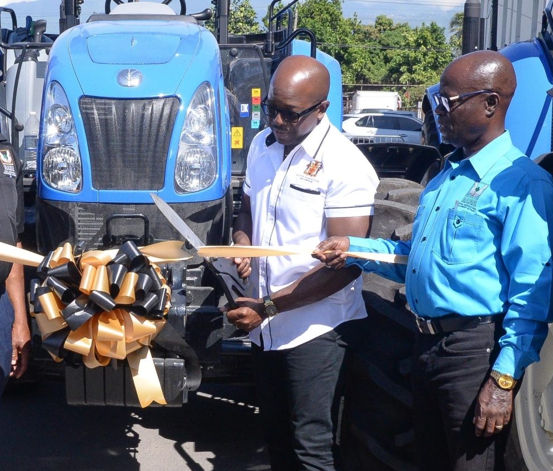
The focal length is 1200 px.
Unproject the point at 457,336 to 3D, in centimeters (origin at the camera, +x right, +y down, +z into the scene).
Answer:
(57, 32, 378)

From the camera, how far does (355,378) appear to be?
4474 millimetres

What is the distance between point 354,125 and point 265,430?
2595cm

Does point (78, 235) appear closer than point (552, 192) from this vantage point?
No

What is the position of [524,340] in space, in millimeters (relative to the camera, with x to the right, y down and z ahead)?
(751, 320, 3659)

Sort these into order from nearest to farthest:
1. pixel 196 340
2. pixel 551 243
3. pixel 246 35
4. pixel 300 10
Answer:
pixel 551 243
pixel 196 340
pixel 246 35
pixel 300 10

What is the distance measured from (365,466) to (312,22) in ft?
126

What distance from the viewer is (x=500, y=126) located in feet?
12.7

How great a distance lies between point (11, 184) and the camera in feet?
15.0

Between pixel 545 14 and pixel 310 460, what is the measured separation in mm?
5136

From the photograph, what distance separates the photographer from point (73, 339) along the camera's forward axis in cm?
403

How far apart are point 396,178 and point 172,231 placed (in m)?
3.09

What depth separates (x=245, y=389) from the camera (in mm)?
5705

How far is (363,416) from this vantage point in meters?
4.47

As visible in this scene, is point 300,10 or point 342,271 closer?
point 342,271

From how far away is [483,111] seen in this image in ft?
12.6

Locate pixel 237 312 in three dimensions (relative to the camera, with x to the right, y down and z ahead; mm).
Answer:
(-136, 266, 4169)

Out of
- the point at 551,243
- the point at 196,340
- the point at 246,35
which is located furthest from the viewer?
the point at 246,35

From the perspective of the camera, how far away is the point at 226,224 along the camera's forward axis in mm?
5029

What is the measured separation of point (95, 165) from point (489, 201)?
5.52ft

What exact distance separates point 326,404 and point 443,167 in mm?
942

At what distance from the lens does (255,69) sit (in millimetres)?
7210
